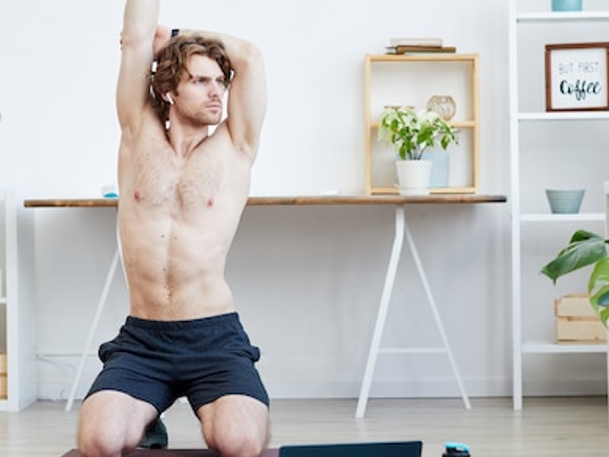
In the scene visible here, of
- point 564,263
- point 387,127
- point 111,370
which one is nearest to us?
point 564,263

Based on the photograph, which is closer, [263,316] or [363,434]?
[363,434]

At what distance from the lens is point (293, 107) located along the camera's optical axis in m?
4.88

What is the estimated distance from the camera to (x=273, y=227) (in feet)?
16.2

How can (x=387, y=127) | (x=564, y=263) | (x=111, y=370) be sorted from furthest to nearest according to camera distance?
(x=387, y=127) → (x=111, y=370) → (x=564, y=263)

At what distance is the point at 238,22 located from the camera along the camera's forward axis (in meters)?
4.88

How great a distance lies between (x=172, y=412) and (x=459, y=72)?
161 centimetres

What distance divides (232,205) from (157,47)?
19.4 inches

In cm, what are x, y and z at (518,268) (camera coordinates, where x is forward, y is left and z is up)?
(462, -75, -14)

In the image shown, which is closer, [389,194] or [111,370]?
[111,370]

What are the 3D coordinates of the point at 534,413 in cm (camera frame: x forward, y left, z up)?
(443, -77, -62)

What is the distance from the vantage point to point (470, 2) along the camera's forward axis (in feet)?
15.9

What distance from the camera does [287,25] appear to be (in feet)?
16.0

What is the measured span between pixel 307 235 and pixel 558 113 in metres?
1.03

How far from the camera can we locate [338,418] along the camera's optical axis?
4.39 meters

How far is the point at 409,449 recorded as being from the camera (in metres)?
2.74

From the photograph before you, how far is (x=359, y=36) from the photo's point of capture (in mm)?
4864

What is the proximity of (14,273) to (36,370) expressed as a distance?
0.47m

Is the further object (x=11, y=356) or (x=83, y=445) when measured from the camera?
(x=11, y=356)

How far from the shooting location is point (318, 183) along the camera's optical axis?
489 centimetres

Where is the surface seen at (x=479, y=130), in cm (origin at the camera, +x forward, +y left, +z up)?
(483, -64, 36)

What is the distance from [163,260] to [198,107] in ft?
1.41

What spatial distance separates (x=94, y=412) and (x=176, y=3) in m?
1.96
